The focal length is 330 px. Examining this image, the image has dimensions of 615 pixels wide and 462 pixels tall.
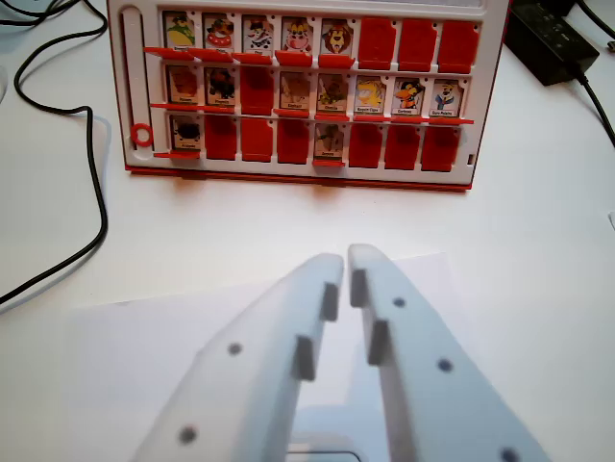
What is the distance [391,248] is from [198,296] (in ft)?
0.519

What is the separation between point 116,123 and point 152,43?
4.22 inches

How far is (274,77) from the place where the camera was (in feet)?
0.885

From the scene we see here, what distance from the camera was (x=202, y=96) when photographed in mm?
277

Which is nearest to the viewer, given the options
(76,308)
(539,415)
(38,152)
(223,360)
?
(223,360)

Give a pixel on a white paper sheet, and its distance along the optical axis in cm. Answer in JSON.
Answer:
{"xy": [144, 337], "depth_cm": 24.0}

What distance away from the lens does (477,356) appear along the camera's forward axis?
23.8cm

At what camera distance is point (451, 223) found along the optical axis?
0.286m

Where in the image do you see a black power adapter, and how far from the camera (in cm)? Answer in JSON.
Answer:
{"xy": [553, 38], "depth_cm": 34.8}

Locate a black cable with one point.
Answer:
(96, 183)

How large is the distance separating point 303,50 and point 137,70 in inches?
5.31

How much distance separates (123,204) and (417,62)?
0.891 ft

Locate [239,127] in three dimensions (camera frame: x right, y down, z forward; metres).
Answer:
(-0.061, -0.080, 0.284)

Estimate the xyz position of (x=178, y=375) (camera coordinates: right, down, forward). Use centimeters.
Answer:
(-9.1, 10.6, 22.9)

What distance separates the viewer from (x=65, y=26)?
401 mm

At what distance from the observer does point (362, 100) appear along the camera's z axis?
27.4 cm

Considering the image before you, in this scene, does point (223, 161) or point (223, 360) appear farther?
point (223, 161)

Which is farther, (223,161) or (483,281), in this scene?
(223,161)

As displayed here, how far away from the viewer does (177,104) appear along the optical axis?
279mm

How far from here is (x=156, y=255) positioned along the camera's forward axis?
0.270 metres
